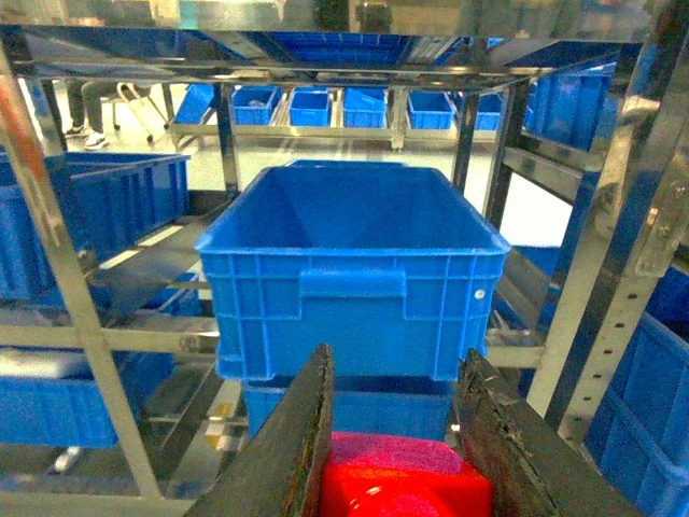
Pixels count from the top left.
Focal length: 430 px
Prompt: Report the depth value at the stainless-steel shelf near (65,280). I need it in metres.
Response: 0.55

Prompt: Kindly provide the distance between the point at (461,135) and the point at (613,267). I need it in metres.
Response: 0.71

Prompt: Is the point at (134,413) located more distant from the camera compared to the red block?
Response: Yes.

